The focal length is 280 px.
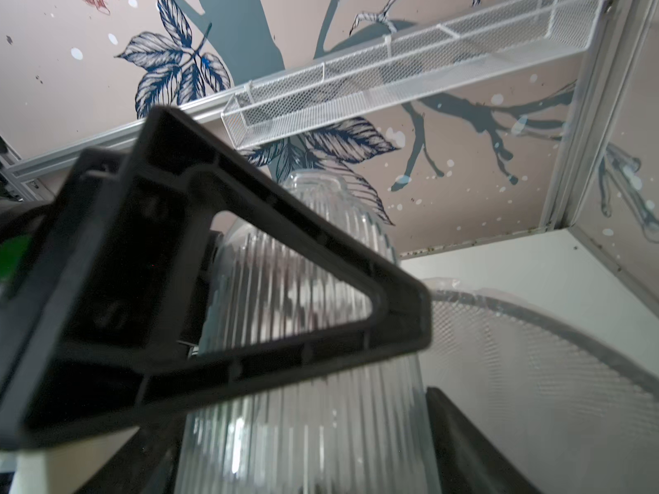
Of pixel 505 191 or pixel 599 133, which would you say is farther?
pixel 505 191

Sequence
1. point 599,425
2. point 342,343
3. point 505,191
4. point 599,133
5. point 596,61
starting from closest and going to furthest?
point 342,343 < point 599,425 < point 596,61 < point 599,133 < point 505,191

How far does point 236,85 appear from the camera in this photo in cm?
44.8

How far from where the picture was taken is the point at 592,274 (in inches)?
19.25

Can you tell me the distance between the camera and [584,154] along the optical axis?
51.8 cm

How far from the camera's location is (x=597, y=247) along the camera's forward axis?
54.0cm

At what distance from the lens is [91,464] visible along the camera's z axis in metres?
0.129

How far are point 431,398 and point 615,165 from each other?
60.6 cm

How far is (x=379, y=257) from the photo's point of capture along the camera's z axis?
0.253 ft

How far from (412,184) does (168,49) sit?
479 mm

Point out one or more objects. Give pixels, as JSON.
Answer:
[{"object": "wide ribbed clear jar", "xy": [294, 299]}]

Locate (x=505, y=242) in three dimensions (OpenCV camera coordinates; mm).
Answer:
(341, -9, 576)

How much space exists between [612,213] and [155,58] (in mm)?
791

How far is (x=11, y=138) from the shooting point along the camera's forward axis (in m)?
0.473

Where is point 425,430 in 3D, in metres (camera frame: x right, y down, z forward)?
(0.027, 0.049, 0.082)

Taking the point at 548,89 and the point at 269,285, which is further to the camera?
the point at 548,89

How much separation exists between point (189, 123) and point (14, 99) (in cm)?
67.6

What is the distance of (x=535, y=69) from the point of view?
0.457m
